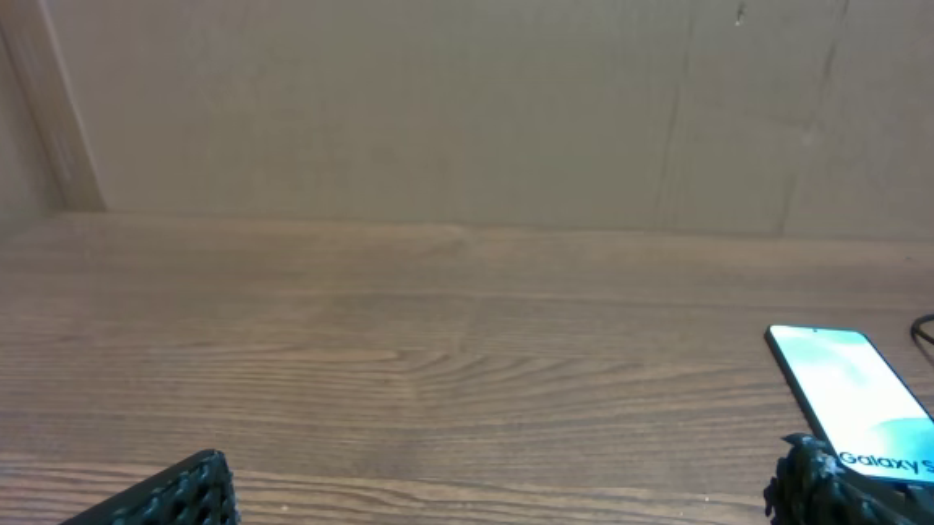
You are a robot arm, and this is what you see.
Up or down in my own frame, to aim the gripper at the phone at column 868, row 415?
down
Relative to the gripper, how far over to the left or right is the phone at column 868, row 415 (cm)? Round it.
25 cm to the right
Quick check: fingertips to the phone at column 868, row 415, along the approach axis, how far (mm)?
approx. 199 mm
